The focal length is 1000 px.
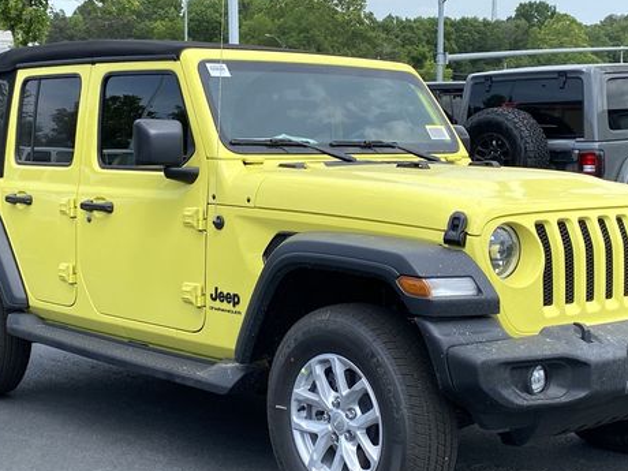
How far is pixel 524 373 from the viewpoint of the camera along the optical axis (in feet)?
11.4

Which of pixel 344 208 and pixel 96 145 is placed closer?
pixel 344 208

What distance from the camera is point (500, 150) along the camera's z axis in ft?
30.4

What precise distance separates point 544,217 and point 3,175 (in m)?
3.42

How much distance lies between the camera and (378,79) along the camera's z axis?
5413 mm

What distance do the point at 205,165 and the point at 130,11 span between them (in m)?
18.3

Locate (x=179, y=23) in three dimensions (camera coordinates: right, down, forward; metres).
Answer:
(-1.56, -2.46, 11.62)

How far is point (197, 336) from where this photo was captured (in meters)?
4.54

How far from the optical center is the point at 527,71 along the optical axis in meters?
10.1

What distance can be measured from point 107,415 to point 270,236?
6.36 feet

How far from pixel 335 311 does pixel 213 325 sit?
2.61ft

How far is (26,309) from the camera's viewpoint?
5.61 metres

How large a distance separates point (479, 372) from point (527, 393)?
0.79 feet

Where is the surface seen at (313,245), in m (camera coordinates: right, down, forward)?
(0.00, 0.04, 3.81)

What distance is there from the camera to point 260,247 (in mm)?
4251

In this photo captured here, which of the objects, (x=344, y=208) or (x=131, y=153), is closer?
(x=344, y=208)

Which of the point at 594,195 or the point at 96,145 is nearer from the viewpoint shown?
the point at 594,195

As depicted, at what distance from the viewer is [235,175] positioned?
4.40m

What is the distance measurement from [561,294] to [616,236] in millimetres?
397

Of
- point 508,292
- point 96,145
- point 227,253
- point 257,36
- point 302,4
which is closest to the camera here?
point 508,292

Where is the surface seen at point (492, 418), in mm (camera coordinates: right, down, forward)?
(625, 642, 3510)

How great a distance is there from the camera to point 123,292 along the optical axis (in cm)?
492

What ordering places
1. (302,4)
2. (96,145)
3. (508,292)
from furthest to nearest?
(302,4) > (96,145) > (508,292)
